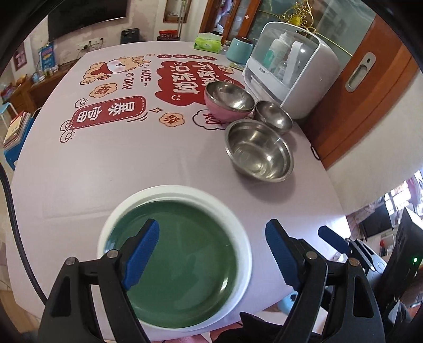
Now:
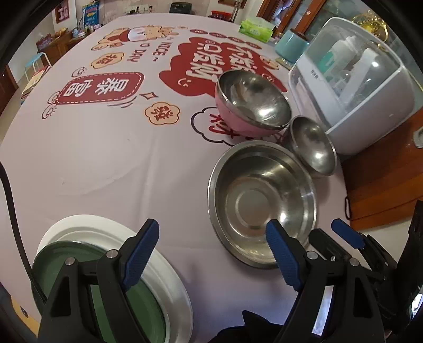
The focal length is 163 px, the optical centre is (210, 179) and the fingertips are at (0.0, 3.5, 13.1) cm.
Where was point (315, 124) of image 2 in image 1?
[271, 103]
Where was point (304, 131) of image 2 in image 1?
[265, 109]
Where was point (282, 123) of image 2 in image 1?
[251, 107]
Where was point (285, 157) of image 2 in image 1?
[258, 125]
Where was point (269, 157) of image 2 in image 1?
[249, 127]
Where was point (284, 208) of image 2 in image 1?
[268, 154]
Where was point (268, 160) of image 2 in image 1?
[249, 130]
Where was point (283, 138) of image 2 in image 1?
[253, 115]
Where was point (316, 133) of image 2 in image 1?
[273, 108]
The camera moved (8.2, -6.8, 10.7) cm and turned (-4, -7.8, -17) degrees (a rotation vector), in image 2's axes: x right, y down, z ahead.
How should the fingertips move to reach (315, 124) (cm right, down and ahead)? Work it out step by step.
In image 1: (271, 103)
Lens distortion: too large to triangulate
Depth: about 23.4 cm
Right of the camera: about 18.7 cm
Down from the camera: about -9.7 cm
From the fingertips = (right, down, depth) - fingertips = (18.7, -9.7, 23.4) - (0.0, 3.5, 13.1) = (18.7, -13.2, 10.3) cm
Between the fingers? no
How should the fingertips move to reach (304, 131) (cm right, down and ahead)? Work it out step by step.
In image 1: (265, 109)
Lens distortion: too large to triangulate
Depth: about 23.4 cm
Right of the camera: about 15.8 cm
Down from the camera: about -8.1 cm
From the fingertips = (right, down, depth) - fingertips = (15.8, -8.1, 23.4) - (0.0, 3.5, 13.1) = (15.8, -11.6, 10.3) cm
Between the fingers? no
